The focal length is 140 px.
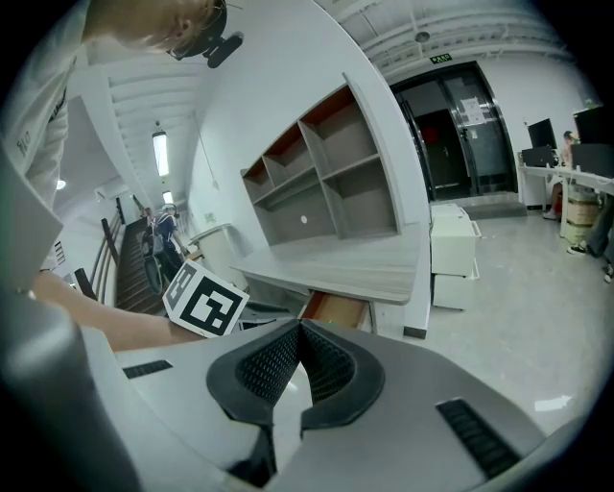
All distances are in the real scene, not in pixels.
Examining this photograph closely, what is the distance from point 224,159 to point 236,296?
1.571m

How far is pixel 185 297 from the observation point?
0.118 metres

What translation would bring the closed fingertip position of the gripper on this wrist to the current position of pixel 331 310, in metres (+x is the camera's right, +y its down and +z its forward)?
(0.089, 0.153, 0.327)

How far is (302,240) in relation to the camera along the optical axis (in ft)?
2.898

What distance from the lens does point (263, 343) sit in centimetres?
7.1

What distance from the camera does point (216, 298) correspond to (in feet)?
0.449

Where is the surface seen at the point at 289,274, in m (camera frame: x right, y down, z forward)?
(-0.055, 0.095, 0.478)

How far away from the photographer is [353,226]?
692 mm

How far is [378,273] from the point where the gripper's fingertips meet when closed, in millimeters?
263

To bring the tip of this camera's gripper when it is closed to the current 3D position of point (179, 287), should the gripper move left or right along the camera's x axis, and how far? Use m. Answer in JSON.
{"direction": "left", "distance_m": 0.129}

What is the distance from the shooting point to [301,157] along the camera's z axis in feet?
2.319

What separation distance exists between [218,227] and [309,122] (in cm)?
121.0

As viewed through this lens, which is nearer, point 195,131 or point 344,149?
point 344,149

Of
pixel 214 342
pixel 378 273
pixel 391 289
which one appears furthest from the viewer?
pixel 378 273

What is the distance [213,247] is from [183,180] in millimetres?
2889

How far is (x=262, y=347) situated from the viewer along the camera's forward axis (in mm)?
68

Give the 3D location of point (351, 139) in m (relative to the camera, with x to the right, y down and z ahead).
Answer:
(0.194, -0.449, 0.516)

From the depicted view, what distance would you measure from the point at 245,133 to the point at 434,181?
373.4 centimetres

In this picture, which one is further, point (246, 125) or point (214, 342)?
point (246, 125)

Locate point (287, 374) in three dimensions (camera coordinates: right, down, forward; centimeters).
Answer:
(-1.3, 9.1, 8.2)

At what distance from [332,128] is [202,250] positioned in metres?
1.497

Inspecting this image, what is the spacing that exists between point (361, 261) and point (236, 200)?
140.7 cm

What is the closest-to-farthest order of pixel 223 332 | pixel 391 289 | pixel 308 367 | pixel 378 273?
1. pixel 308 367
2. pixel 223 332
3. pixel 391 289
4. pixel 378 273

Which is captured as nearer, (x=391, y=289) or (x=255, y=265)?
(x=391, y=289)

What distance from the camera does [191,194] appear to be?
269.2 centimetres

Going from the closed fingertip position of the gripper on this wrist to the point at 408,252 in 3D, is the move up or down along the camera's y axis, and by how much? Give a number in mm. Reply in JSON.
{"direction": "up", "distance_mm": 37}

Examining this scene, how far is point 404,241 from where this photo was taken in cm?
39.6
